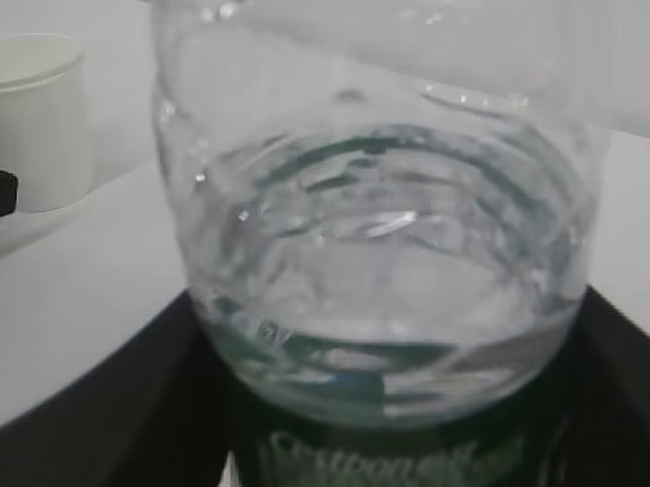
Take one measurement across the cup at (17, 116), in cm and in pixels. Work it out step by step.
Actual span ≈ 10.2 cm
Edge pixels: (9, 37), (27, 210)
Span in the image = √((27 − 9)² + (210 − 37)²) = 174 px
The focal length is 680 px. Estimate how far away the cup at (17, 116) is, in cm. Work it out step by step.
Distance from the camera = focal length × actual span ÷ span in the image = 680 × 10.2 ÷ 174 = 39.9 cm
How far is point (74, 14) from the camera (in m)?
0.701
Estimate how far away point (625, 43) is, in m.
0.450
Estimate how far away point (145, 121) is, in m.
0.501
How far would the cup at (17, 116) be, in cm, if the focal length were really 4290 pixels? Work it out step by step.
Distance from the camera = focal length × actual span ÷ span in the image = 4290 × 10.2 ÷ 174 = 251.5 cm
